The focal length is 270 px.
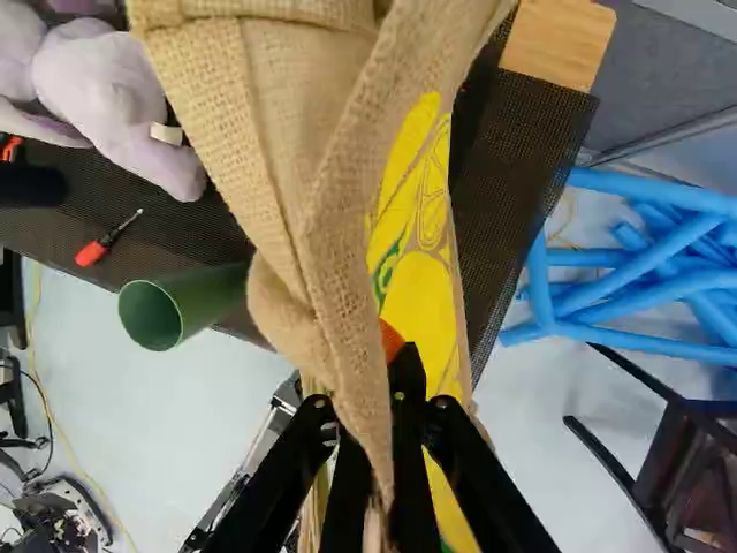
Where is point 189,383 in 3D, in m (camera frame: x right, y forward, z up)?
(-0.941, 1.358, -0.475)

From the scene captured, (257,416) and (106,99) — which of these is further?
(257,416)

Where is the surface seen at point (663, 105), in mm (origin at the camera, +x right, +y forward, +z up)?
(538, 496, 344)

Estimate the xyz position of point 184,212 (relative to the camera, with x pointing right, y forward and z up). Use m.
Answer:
(-0.324, 0.456, 0.125)

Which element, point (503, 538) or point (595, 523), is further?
point (595, 523)

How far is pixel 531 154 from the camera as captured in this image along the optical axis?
36.7 centimetres

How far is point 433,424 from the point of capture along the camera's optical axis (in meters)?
0.12

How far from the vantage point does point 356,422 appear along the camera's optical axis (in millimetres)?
96

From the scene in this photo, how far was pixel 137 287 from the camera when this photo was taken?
12.50 inches

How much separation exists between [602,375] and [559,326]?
0.40 metres

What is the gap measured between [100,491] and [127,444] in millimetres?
526

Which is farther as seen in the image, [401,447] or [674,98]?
[674,98]

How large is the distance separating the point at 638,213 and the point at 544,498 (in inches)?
48.17

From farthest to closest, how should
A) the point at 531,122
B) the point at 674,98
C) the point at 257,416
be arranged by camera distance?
the point at 257,416 > the point at 674,98 > the point at 531,122

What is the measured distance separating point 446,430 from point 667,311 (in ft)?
4.40

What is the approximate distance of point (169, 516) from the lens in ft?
5.24

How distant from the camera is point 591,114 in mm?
347

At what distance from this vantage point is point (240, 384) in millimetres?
1317

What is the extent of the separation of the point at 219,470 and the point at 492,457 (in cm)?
186.5

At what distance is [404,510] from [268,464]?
0.05 metres

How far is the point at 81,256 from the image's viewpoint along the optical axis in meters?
0.48

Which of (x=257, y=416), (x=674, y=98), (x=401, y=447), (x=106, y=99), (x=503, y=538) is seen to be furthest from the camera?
(x=257, y=416)

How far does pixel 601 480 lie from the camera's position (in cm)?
114.8
